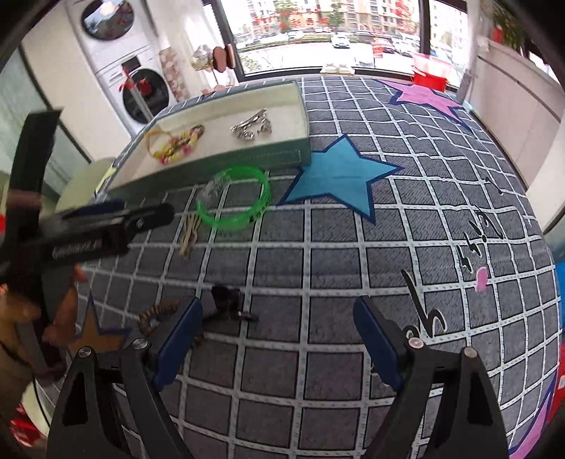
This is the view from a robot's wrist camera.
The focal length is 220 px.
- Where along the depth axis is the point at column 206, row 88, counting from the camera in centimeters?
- 151.8 centimetres
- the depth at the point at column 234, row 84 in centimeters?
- 160.1 centimetres
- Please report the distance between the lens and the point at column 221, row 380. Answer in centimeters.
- 12.7 centimetres
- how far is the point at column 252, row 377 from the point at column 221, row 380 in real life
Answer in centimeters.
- 2.3 centimetres
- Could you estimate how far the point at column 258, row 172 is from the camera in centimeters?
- 21.0 centimetres
